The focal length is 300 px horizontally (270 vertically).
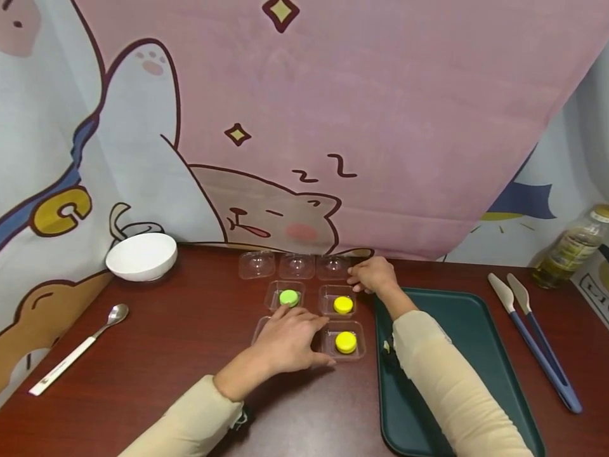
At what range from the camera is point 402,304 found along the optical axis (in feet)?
1.48

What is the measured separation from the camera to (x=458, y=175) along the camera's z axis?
0.44m

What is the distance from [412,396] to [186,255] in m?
0.55

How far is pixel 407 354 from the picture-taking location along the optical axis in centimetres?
40.5

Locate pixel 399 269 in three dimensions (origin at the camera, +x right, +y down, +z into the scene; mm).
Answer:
(247, 118, 762)

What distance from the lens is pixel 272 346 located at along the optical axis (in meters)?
0.41

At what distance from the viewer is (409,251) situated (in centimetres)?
62.2

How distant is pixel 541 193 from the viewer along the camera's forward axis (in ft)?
1.62

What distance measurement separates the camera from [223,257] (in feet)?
2.29

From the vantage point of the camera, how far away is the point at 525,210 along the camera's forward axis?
531mm

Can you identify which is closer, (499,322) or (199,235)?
(499,322)

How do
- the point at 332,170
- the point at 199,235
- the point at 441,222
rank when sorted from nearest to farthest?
the point at 332,170 → the point at 441,222 → the point at 199,235

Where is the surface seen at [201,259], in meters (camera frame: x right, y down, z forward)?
(-0.234, 0.078, 0.692)

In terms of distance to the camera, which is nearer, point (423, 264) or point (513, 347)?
point (513, 347)

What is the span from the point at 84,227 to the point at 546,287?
915mm

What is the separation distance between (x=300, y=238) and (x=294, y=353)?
0.897 feet

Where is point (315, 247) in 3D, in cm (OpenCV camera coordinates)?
(2.5, 4.8, 65.8)

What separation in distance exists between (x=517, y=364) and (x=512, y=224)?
29.0cm

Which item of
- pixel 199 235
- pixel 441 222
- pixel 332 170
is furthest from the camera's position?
pixel 199 235

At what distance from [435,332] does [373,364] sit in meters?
0.15

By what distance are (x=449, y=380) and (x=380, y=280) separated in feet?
0.64

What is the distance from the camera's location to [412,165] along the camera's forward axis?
17.55 inches

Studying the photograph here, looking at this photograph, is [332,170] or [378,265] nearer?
[332,170]
